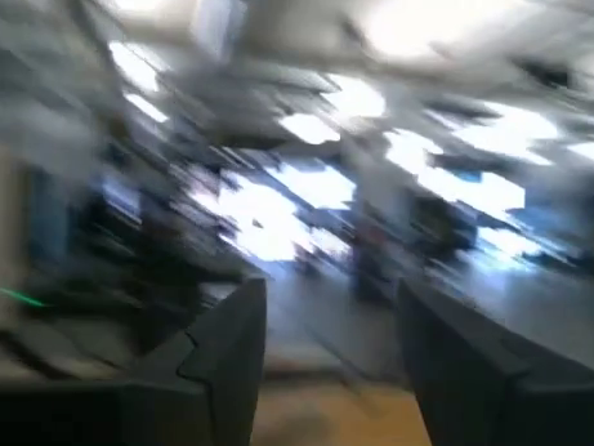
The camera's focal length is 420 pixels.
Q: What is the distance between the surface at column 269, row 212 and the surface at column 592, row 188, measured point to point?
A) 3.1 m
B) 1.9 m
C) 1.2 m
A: A) 3.1 m
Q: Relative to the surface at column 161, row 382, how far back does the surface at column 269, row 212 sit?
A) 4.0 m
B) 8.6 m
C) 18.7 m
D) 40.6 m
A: A) 4.0 m
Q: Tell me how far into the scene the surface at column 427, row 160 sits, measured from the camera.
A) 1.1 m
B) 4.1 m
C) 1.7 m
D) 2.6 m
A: B) 4.1 m
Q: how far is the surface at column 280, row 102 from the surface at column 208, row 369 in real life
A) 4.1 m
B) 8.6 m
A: A) 4.1 m
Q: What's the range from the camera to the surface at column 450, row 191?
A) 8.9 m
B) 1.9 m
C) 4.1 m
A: C) 4.1 m
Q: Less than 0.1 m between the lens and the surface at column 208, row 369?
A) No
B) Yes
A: B) Yes
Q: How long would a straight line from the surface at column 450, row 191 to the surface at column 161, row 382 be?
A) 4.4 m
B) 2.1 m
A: A) 4.4 m
